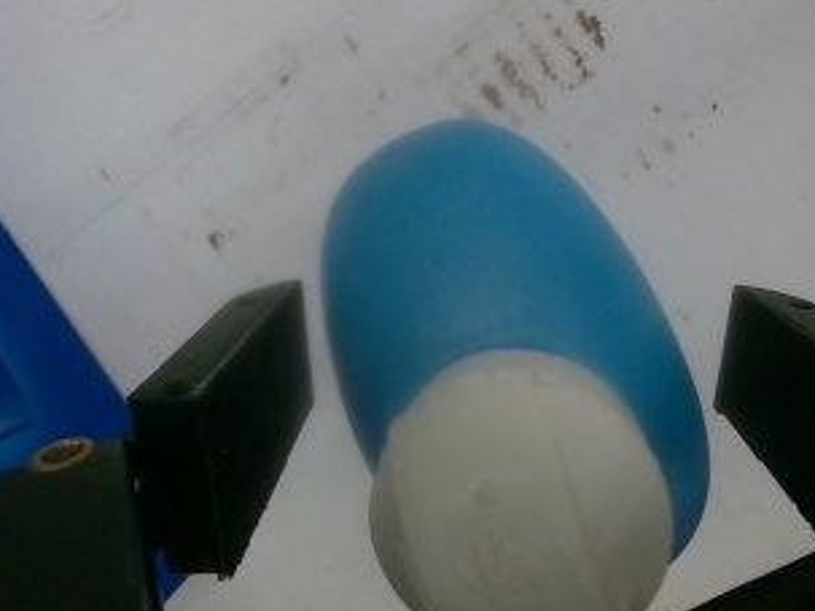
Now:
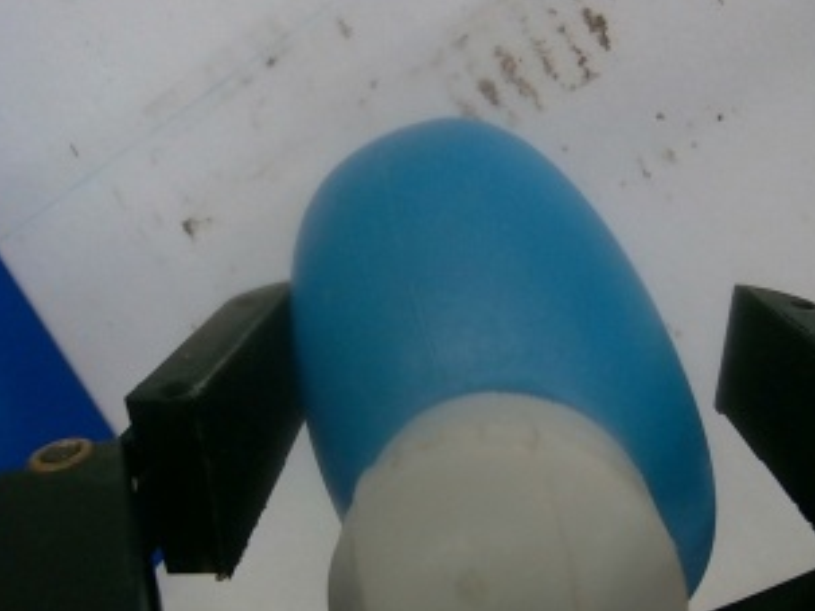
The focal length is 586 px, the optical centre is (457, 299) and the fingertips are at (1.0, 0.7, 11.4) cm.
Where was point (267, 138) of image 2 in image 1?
[284, 152]
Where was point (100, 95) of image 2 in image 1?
[127, 121]
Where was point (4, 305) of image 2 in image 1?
[45, 323]
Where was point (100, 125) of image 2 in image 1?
[128, 149]
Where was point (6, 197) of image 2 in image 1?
[44, 222]
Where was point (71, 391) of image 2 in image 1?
[110, 402]
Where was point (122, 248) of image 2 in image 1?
[153, 264]
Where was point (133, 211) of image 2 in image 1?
[161, 228]
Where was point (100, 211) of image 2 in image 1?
[131, 230]
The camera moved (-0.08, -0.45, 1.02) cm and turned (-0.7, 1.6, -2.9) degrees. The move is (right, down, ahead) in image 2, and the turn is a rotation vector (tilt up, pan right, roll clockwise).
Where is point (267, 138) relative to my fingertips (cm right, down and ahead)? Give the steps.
Match in image 1: (284, 152)
Lens distortion: small
Corrected for the turn = (284, 152) rotated by (0.7, -1.6, 2.9) degrees = (273, 134)
Disparity in x = 273 - 267 = 6 px, too small to triangulate
Depth ≈ 23.3 cm
Right of the camera = (x - centre x) * depth / focal length = (267 - 457) * 23.3 / 586 = -7.6 cm
Down from the camera = (y - centre y) * depth / focal length = (138 - 299) * 23.3 / 586 = -6.4 cm
From the fingertips = (right, down, depth) - fingertips = (-7.6, -6.4, 23.3) - (1.0, 0.7, 11.4) = (-8.6, -7.1, 11.9) cm
If I closed now, would that point be between the fingertips? no
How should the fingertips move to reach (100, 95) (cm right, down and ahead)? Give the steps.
Match in image 1: (127, 121)
Lens distortion: small, but there's too little parallax to triangulate reliably
Depth ≈ 23.6 cm
Right of the camera = (x - centre x) * depth / focal length = (100 - 457) * 23.6 / 586 = -14.4 cm
Down from the camera = (y - centre y) * depth / focal length = (95 - 299) * 23.6 / 586 = -8.2 cm
From the fingertips = (right, down, depth) - fingertips = (-14.4, -8.2, 23.6) - (1.0, 0.7, 11.4) = (-15.4, -8.9, 12.2) cm
If I closed now, would that point be between the fingertips? no
